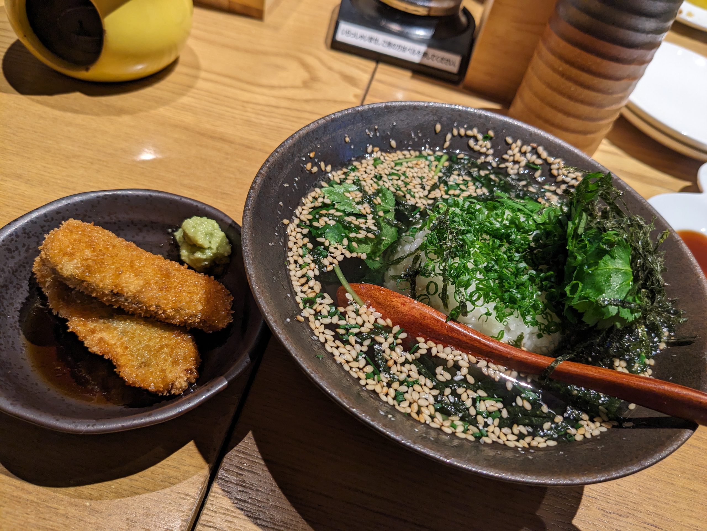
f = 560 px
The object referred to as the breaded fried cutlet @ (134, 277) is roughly 7.7 centimetres long.
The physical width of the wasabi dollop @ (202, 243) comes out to 2.4 centimetres.
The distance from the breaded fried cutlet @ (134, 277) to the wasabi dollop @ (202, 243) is 2.9 centimetres.
